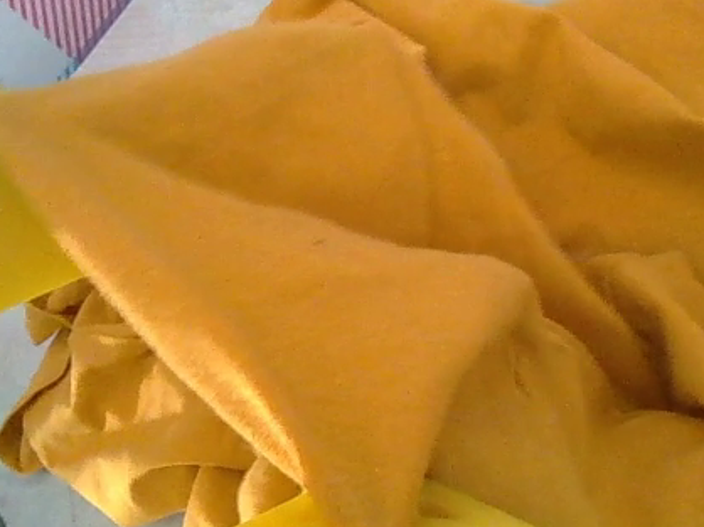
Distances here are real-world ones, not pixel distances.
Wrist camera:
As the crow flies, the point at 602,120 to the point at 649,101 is 0.7 inches.
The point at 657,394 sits 6.5 inches from the camera.
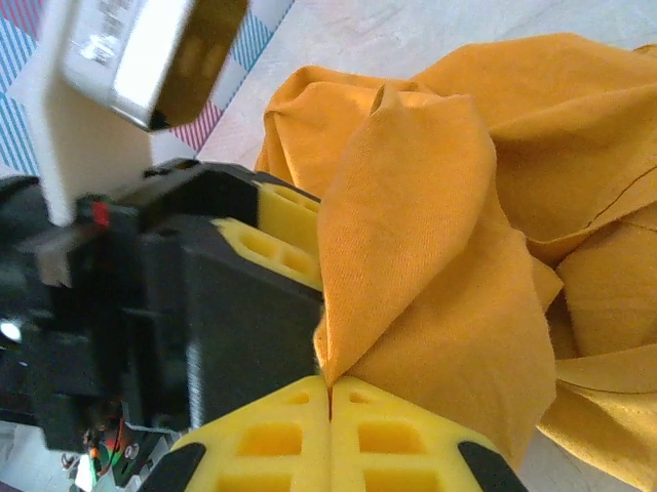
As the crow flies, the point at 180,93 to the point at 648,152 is 6.6 inches.
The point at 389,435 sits 2.8 inches from the camera.
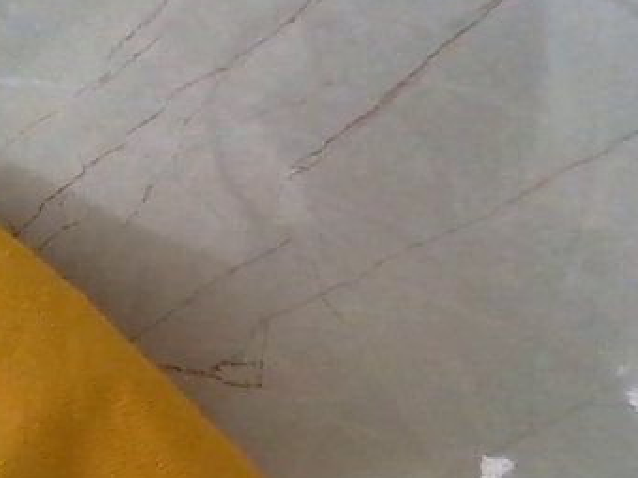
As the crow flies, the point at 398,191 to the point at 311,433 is 1.5 inches.
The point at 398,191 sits 3.8 inches from the camera.
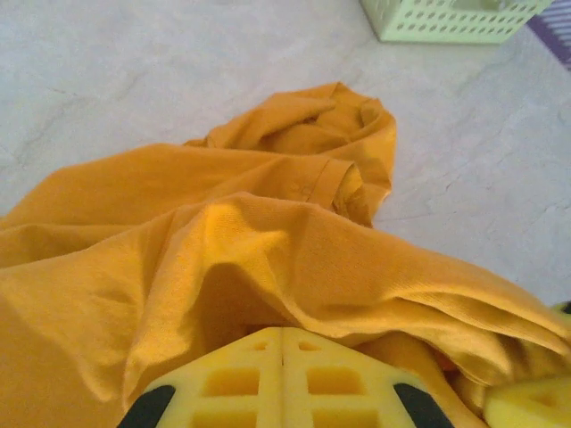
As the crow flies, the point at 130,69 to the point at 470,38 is 15.4 inches.
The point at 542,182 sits 14.5 inches from the camera.
